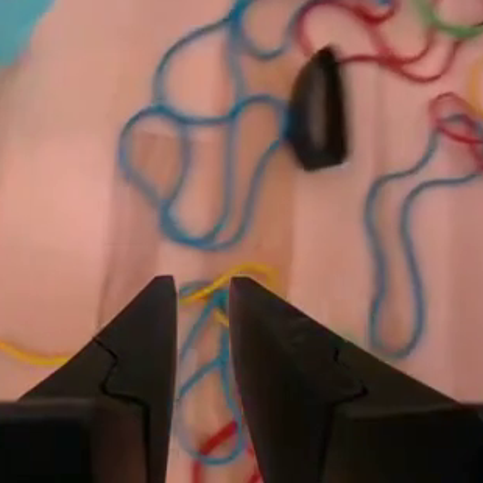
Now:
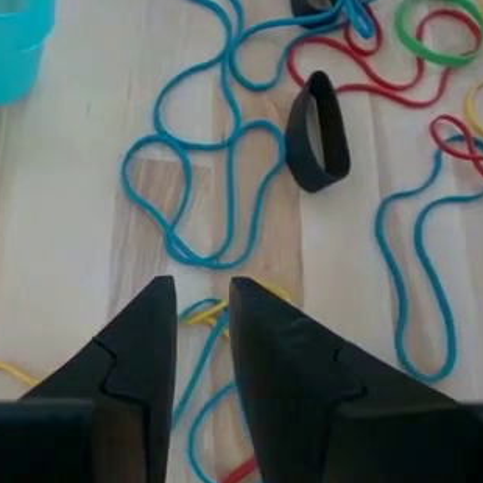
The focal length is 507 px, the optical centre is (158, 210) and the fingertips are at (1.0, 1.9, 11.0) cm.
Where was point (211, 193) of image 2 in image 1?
[208, 171]
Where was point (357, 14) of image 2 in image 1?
out of view
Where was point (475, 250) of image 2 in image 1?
[455, 232]
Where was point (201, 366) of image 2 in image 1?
[190, 342]
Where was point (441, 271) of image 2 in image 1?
[421, 254]
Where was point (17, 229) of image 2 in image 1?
[11, 205]
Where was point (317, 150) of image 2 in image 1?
[318, 128]
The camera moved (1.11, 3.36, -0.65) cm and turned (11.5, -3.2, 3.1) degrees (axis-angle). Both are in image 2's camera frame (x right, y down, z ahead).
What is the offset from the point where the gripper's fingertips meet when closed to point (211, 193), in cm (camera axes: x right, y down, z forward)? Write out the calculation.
In image 1: (208, 171)
Lens distortion: small
Corrected for the turn = (208, 171) rotated by (-11.5, 3.2, -3.1) degrees = (238, 270)
Parallax in y = 270 − 193 = 77 px
Pixels from centre = 270 − 210 = 60 px
Depth = (focal length × move down − pixels from centre × move ahead) / parallax = (507 × 3.36 − 60 × (-0.65)) / 77 = (1703.52 − (-39)) / 77 = 1742.52 / 77 = 22.6 cm
Right of the camera = (x − centre x) × depth / focal length = (211 − 158) × 22.6 / 507 = 2.4 cm
Down from the camera = (y − centre y) × depth / focal length = (193 − 210) × 22.6 / 507 = -0.8 cm
From the fingertips = (right, down, depth) − fingertips = (2.4, -0.8, 22.6) − (1.0, 1.9, 11.0) = (1.4, -2.7, 11.6) cm
Between the fingers? no
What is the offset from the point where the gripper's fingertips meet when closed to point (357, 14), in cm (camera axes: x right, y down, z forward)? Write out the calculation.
In image 1: out of view, so can't triangulate
Depth by eye ≈ 27.5 cm
Right of the camera = (x − centre x) × depth / focal length = (357 − 158) × 27.5 / 507 = 10.8 cm
Down from the camera = (y − centre y) × depth / focal length = (14 − 210) × 27.5 / 507 = -10.6 cm
From the fingertips = (right, down, depth) − fingertips = (10.8, -10.6, 27.5) − (1.0, 1.9, 11.0) = (9.8, -12.5, 16.5) cm
Between the fingers? no
